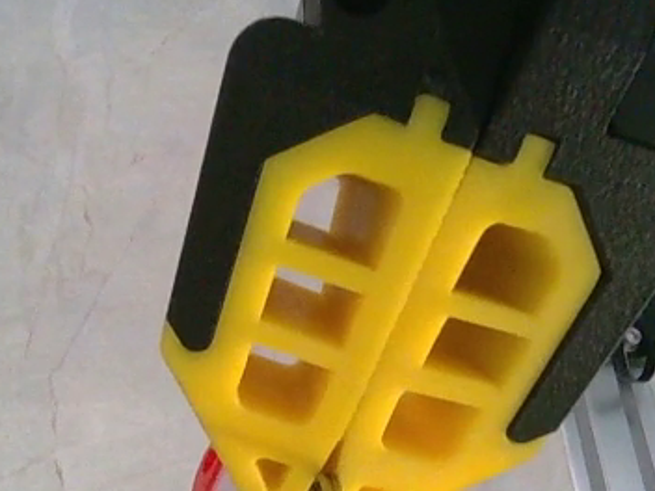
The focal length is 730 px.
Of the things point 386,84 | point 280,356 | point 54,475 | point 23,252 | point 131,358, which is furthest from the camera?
point 23,252

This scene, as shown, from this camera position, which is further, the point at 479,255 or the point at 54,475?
the point at 54,475

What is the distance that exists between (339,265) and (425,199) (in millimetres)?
12

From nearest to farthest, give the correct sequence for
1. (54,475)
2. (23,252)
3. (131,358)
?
(54,475), (131,358), (23,252)

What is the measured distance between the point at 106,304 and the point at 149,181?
3.30 inches

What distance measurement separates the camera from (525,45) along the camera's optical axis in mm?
72

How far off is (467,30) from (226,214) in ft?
0.10

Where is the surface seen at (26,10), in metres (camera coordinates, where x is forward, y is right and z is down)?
(0.475, -0.189, -0.147)

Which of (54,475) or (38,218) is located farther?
(38,218)

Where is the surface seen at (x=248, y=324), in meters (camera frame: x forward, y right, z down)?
(0.084, -0.009, 0.009)

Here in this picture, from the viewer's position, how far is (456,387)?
0.09 m

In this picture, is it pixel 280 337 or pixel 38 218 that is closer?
pixel 280 337

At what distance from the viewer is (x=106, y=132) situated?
0.42 metres

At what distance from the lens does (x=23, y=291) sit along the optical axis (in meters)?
0.35

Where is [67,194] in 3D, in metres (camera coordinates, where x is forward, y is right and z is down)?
(0.390, -0.137, -0.027)

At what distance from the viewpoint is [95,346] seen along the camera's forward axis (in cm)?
33.7

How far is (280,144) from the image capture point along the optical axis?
2.96 inches

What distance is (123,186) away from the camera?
40.1cm

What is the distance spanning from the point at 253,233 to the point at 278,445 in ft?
0.10

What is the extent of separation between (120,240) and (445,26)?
32.8 centimetres

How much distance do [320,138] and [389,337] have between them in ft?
0.08

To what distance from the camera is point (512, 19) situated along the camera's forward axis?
73 mm

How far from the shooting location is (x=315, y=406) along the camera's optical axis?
0.293ft
